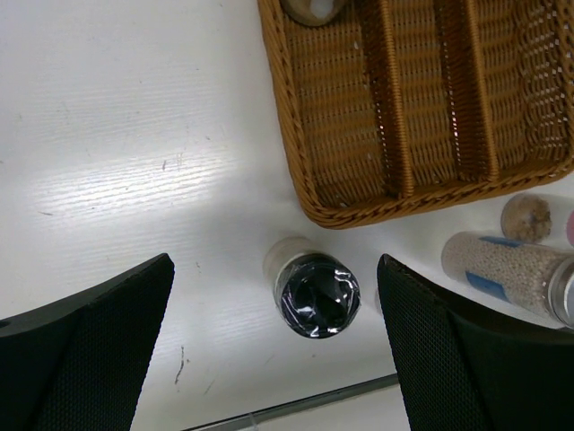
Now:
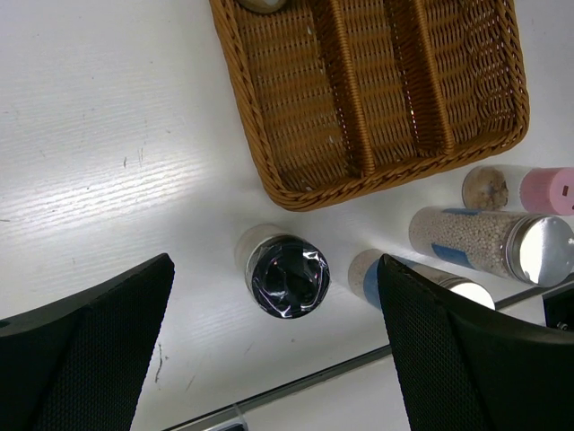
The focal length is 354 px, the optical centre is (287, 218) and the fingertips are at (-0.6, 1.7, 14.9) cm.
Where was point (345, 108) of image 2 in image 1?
[387, 125]
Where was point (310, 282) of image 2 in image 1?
[339, 303]
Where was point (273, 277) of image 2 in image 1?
[303, 295]
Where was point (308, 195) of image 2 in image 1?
[344, 213]
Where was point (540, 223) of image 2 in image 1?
out of view
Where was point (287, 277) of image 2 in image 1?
[317, 297]
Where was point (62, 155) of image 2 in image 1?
[105, 155]
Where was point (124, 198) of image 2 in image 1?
[160, 201]
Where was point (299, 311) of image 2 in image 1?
[325, 331]
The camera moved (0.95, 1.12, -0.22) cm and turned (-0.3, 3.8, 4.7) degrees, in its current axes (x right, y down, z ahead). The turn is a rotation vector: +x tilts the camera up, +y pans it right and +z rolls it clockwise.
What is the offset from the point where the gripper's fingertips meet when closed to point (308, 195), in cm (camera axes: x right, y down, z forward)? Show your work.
Same point in image 1: (344, 213)
Lens distortion: small
Corrected for the turn = (344, 213) rotated by (0.3, -3.8, -4.7) degrees = (319, 208)
Disparity in y = 208 - 195 = 13 px
Pixels from centre = 208 - 218 = -10 px
Depth = (focal length * move down - pixels from centre * move ahead) / disparity = (354 * 1.12 - (-10) * (-0.22)) / 13 = (396.48 - 2.2) / 13 = 394.28 / 13 = 30.3 cm
Right of the camera = (x - centre x) * depth / focal length = (308 - 287) * 30.3 / 354 = 1.8 cm
Down from the camera = (y - centre y) * depth / focal length = (195 - 218) * 30.3 / 354 = -2.0 cm
Offset = (right, down, depth) - fingertips = (1.8, -2.0, 30.3) - (-0.6, 1.7, 14.9) = (2.4, -3.7, 15.4) cm
If I closed now, would that point be between the fingertips? no
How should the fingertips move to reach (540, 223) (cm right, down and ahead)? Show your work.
Same point in image 1: out of view, so can't triangulate
Estimated depth: about 27.1 cm
Right of the camera: about 19.7 cm
Down from the camera: about 0.3 cm
Offset = (right, down, depth) - fingertips = (19.7, 0.3, 27.1) - (-0.6, 1.7, 14.9) = (20.3, -1.4, 12.2) cm
If I closed now, would that point be between the fingertips? no
